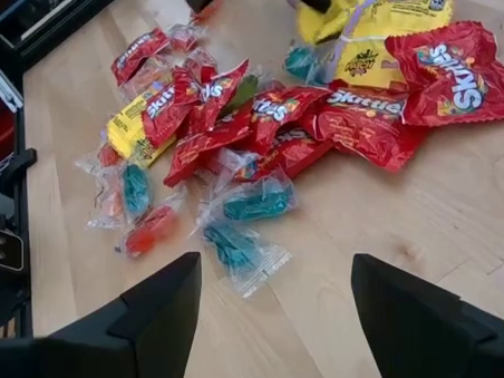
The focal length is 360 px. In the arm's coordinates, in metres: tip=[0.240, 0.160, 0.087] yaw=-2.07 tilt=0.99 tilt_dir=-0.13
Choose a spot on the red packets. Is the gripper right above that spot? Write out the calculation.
Red packets: at (461, 76)
Spot straight below the gripper: (359, 326)
Offset right in the picture ≈ 0.085 m
Offset up in the picture ≈ 0.135 m
Picture right, in the arm's axes = (cos(yaw), sin(yaw)) = (cos(-2.07), sin(-2.07)) = (-0.479, -0.878)
Picture up, in the arm's axes = (-sin(yaw), cos(yaw)) = (0.878, -0.479)
Move = offset right * picture right + offset up * picture up = 0.085 * (-0.479, -0.878) + 0.135 * (0.878, -0.479) = (0.078, -0.139) m
Target = tip + move = (0.240, 0.160) + (0.078, -0.139) = (0.318, 0.021) m
Distance to move = sqrt(0.078^2 + (-0.139)^2) = 0.159 m
Lined up (within 0.02 m)? 0.159 >= 0.02, so no
